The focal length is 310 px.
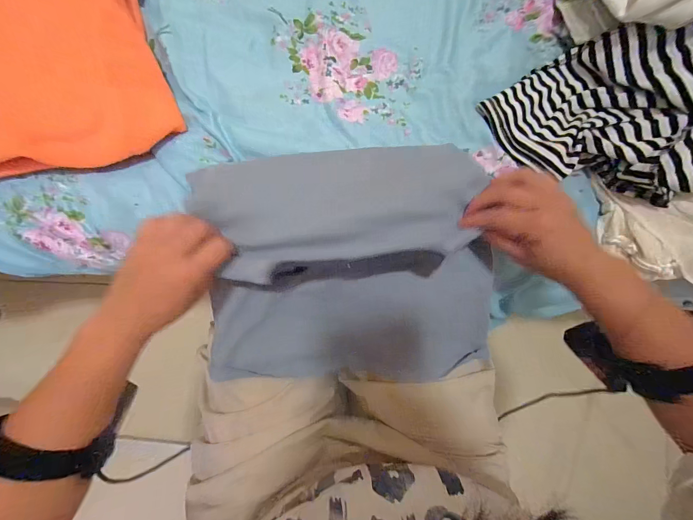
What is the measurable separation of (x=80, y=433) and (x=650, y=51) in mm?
659

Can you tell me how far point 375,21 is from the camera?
390 millimetres

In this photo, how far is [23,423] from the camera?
0.228m

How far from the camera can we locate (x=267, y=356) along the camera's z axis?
35.7 centimetres

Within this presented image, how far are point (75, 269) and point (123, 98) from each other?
211mm

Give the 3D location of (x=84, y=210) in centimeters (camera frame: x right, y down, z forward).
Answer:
(-28.6, -5.4, 34.0)

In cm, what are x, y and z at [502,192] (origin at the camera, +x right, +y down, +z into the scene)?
(14.1, -6.1, 28.0)

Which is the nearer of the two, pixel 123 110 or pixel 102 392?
pixel 102 392

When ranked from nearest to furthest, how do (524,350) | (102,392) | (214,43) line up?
(102,392), (214,43), (524,350)

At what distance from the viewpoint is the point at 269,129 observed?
36.7 centimetres

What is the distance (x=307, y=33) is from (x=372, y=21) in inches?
3.33

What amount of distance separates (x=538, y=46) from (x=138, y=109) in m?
0.489

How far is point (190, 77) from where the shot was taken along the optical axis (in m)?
0.358

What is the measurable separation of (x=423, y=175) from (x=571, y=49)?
27.1 cm

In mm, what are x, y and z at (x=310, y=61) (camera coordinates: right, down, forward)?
(-44, -243, 381)

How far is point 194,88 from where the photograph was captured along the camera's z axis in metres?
0.358

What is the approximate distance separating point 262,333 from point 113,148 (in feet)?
0.824

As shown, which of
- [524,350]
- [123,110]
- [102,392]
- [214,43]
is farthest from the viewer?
[524,350]

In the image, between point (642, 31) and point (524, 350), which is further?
point (524, 350)

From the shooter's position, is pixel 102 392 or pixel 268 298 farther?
pixel 268 298

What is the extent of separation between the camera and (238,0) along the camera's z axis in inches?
14.94

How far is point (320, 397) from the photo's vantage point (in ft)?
1.215

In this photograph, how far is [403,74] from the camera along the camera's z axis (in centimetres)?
38.8
